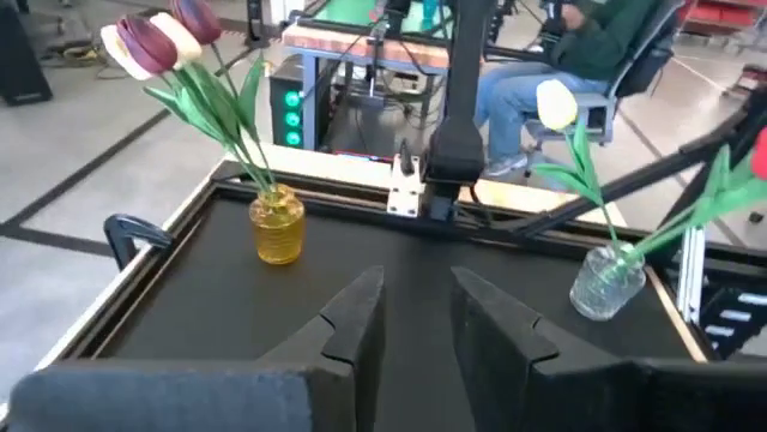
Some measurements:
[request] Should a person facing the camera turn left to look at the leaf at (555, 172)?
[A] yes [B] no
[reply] A
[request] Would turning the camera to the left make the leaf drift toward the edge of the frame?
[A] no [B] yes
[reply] B
